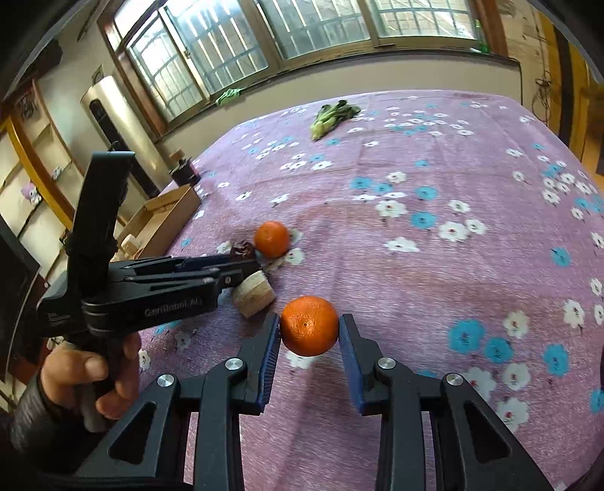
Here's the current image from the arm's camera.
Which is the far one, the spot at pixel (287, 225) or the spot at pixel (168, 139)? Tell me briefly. The spot at pixel (168, 139) lies farther out.
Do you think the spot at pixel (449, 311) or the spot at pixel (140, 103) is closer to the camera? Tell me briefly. The spot at pixel (449, 311), by the look of it.
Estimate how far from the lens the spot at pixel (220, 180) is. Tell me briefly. Roughly 15.7 inches.
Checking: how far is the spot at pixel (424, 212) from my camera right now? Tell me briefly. 7.4 inches from the camera.
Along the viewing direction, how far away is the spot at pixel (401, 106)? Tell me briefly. About 15.0 inches.
